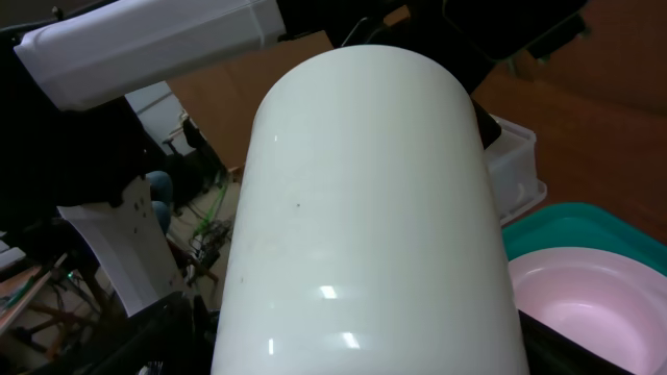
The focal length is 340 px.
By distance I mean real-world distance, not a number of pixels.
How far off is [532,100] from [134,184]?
758 millimetres

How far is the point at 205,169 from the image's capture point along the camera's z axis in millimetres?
3652

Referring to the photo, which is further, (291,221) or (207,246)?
(207,246)

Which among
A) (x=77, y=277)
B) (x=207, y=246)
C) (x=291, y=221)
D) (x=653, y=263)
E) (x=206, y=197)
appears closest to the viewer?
(x=291, y=221)

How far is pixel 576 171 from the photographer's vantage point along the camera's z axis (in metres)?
0.509

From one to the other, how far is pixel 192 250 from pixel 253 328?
9.907 ft

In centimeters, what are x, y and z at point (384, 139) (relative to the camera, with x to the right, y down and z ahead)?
(1.2, -1.0, 7.5)

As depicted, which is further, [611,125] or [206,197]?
[206,197]

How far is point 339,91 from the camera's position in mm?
85

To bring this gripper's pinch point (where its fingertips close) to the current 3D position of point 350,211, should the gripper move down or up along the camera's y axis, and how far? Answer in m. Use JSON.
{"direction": "up", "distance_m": 0.030}

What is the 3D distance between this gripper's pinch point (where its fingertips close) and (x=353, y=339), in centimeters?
4.0

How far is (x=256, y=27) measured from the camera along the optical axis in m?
0.219

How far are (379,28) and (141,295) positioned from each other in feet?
1.151

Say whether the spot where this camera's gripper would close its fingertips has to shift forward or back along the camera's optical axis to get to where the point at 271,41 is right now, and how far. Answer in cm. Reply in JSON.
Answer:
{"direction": "forward", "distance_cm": 12.9}

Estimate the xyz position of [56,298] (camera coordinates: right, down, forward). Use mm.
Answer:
(-1682, 690, 2057)

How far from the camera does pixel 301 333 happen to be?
0.058m

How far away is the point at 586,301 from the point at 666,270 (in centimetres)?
8.2

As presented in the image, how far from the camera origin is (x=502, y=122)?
0.521 meters

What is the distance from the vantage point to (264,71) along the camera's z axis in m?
0.810

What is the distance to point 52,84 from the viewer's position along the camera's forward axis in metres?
0.235

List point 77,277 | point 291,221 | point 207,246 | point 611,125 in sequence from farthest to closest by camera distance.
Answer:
point 207,246, point 77,277, point 611,125, point 291,221

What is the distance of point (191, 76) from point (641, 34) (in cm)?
85.0

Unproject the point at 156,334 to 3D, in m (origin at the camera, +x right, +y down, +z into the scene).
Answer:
(-0.039, 0.033, 0.075)

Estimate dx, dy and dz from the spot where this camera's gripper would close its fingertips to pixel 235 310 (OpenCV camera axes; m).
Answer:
(-0.019, -0.010, -0.026)

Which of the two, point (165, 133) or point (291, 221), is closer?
point (291, 221)

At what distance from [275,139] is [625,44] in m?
0.665

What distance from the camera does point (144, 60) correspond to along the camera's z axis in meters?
0.230
